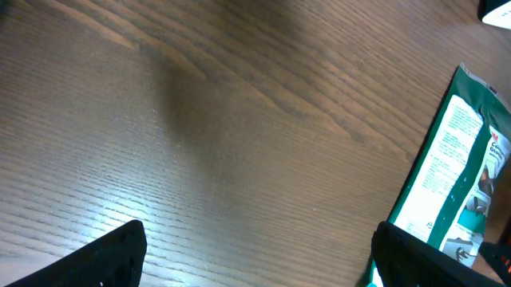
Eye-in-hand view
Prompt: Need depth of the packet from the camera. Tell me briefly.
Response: The depth is 0.315 m.

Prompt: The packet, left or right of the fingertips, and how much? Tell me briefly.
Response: 0.225 m right, more or less.

